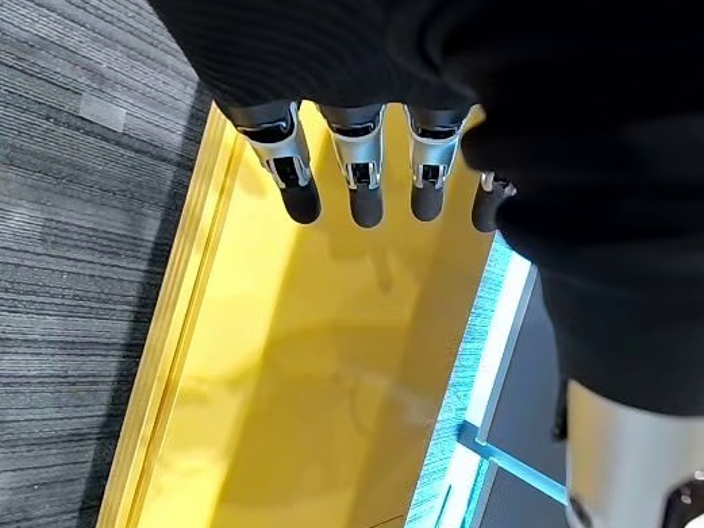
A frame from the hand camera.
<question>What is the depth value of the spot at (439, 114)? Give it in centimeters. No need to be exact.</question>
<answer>13</answer>
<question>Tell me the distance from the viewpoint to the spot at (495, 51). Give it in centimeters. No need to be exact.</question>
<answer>5</answer>
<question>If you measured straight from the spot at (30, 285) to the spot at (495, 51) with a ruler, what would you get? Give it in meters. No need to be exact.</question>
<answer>0.47</answer>
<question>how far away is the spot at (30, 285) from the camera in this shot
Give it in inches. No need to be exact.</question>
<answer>16</answer>
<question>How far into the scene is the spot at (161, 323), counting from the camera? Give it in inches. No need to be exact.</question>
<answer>13</answer>
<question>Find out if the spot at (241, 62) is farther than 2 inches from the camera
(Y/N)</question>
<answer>Y</answer>
